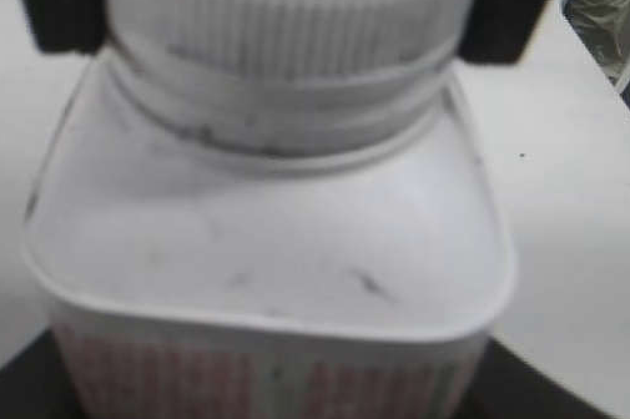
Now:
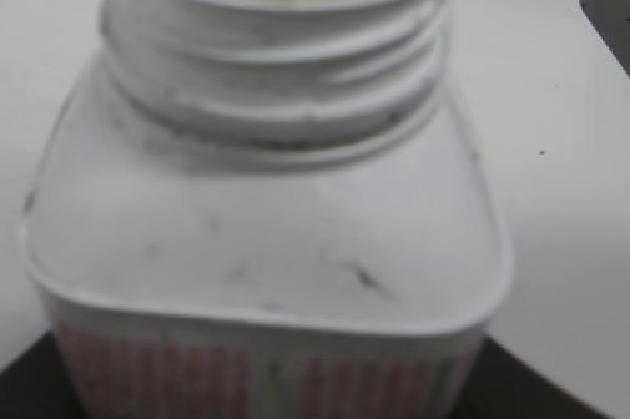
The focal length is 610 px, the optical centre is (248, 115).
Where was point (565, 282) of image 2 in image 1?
[554, 288]
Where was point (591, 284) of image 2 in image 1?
[580, 290]
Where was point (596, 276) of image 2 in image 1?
[585, 281]
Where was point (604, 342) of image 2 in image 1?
[593, 347]
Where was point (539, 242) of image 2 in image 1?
[528, 248]
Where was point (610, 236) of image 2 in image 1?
[598, 241]
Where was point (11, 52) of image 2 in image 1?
[0, 60]
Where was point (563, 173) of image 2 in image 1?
[551, 179]
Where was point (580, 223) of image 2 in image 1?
[569, 229]
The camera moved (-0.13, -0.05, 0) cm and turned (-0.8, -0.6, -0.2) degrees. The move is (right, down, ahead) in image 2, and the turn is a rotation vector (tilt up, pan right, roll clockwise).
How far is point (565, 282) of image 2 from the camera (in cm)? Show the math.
Match in image 1: (554, 288)
Lens distortion: small
Corrected for the turn = (554, 288) rotated by (0.8, 0.6, 0.2) degrees = (560, 281)
Disparity in x = 560 − 565 = -5 px, too small to triangulate
Depth by eye ≈ 17.5 cm
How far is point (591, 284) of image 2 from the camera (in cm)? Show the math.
Match in image 1: (580, 290)
Lens distortion: small
Corrected for the turn = (580, 290) rotated by (0.8, 0.6, 0.2) degrees = (586, 283)
Disparity in x = 586 − 591 = -5 px, too small to triangulate
Depth by eye ≈ 17.7 cm
